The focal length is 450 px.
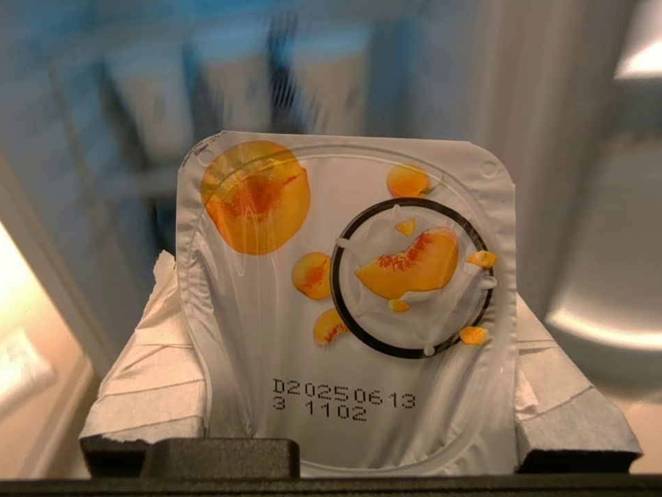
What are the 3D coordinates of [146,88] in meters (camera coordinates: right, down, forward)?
(-0.172, -0.149, 0.405)

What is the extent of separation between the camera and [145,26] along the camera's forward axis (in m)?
0.43

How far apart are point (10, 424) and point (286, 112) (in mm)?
435

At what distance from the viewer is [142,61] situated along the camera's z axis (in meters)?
0.40

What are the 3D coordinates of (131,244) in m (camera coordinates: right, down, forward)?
(-0.207, -0.004, 0.449)

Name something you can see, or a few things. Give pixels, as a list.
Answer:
- small cup [345,290]

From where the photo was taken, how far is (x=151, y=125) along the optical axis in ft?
1.39

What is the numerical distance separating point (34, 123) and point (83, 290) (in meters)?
0.14

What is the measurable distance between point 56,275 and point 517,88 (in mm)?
348

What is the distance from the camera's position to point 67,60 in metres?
0.36

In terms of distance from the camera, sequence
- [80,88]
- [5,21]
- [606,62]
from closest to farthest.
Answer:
[606,62] → [5,21] → [80,88]

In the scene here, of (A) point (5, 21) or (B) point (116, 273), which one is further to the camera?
(B) point (116, 273)

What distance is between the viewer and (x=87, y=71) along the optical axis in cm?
38.5

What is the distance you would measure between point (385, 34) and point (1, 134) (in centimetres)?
30.9

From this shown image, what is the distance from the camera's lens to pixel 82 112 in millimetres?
376

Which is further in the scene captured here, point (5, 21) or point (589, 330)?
point (589, 330)

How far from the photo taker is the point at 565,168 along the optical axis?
0.23 meters

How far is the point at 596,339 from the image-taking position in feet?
1.35
